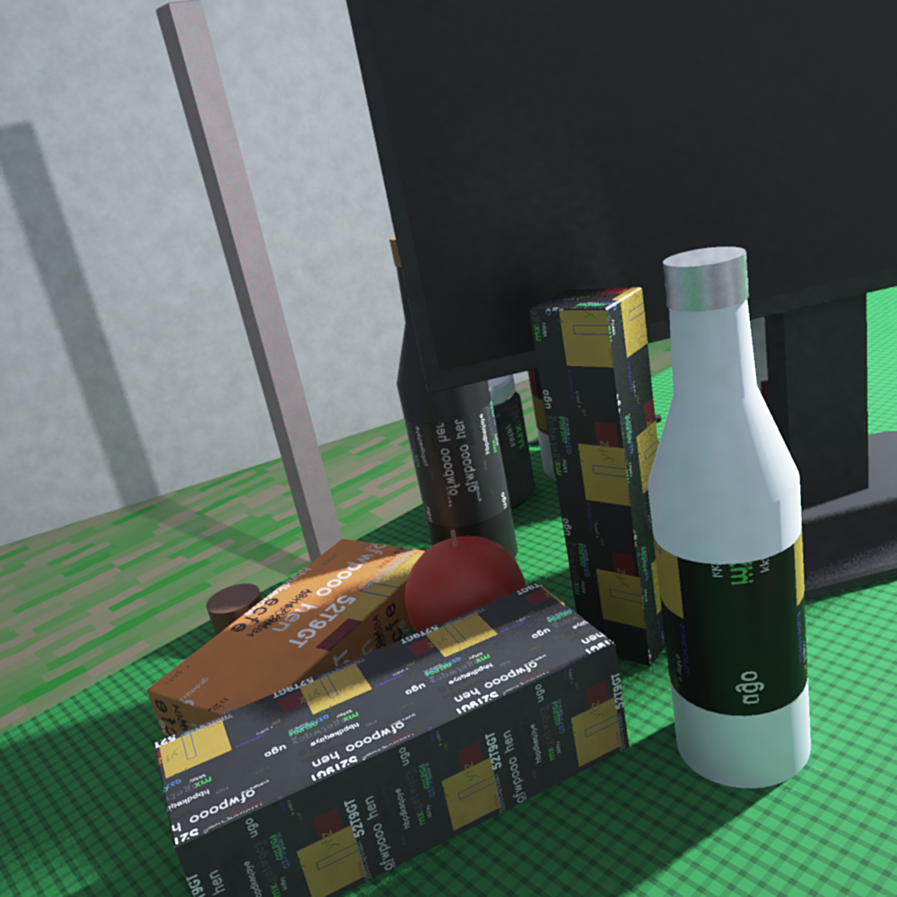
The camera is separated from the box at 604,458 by 43.5 cm.
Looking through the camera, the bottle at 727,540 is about 33.9 cm away.
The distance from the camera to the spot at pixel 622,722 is 41.3 cm.
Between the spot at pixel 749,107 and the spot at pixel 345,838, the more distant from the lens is the spot at pixel 749,107.
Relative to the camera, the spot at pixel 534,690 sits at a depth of 38.5 cm.
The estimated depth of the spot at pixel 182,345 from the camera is 309.8 cm.
